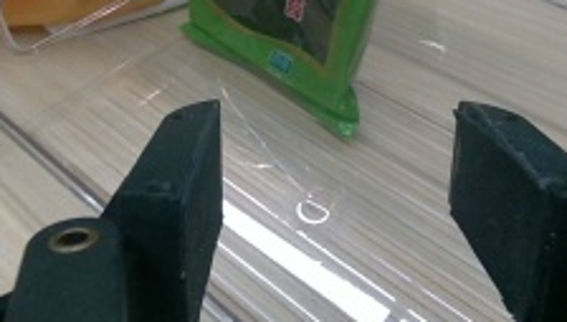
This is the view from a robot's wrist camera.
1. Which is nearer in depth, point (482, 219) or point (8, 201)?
point (482, 219)
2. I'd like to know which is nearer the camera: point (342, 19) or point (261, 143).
point (342, 19)
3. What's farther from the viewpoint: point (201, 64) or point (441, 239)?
point (201, 64)
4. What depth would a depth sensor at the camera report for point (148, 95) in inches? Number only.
10.4
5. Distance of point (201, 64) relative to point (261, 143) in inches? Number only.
2.5
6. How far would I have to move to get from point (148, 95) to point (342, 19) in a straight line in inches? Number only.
4.2
